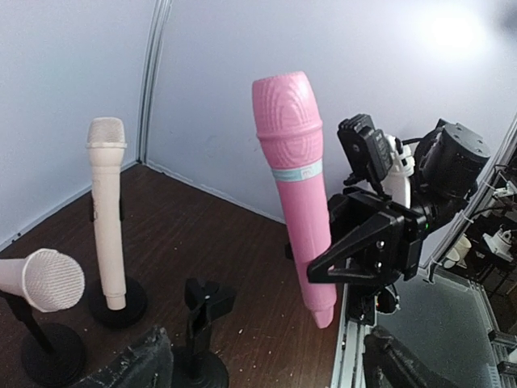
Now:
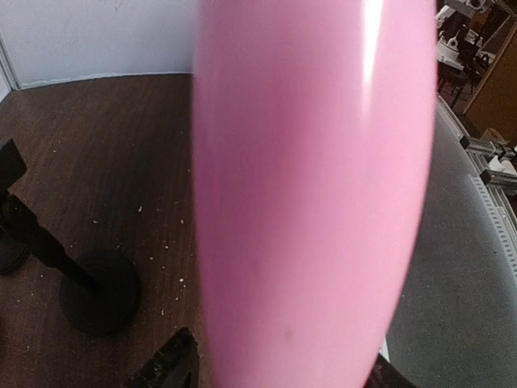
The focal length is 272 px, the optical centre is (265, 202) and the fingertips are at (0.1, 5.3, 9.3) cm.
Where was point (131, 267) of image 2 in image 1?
[225, 370]
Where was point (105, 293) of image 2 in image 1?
[201, 382]
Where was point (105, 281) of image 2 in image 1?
[203, 374]
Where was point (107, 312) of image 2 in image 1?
out of view
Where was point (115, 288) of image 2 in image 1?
[210, 381]
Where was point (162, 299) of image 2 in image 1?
out of view
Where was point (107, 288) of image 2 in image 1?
[204, 379]
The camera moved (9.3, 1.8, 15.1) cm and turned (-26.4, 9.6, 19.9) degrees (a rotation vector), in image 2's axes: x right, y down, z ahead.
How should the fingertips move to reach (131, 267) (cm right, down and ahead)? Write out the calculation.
Match in image 1: (225, 370)
Lens distortion: too large to triangulate
Depth by eye ≈ 29.2 cm
Right of the camera ≈ -16.0 cm
Down from the camera ≈ 7.7 cm
From the fingertips = (right, down, depth) - fingertips = (-16.0, 7.7, 29.2) - (0.1, 5.3, 9.3) = (-16.1, 2.4, 19.9) cm
If I closed now, would that point be between the fingertips? no
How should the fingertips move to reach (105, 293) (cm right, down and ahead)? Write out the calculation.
Match in image 1: (201, 382)
Lens distortion: too large to triangulate
Depth by eye ≈ 26.3 cm
Right of the camera ≈ -18.3 cm
Down from the camera ≈ 10.5 cm
From the fingertips = (right, down, depth) - fingertips = (-18.3, 10.5, 26.3) - (0.1, 5.3, 9.3) = (-18.4, 5.2, 17.0) cm
If I closed now, would that point be between the fingertips? no
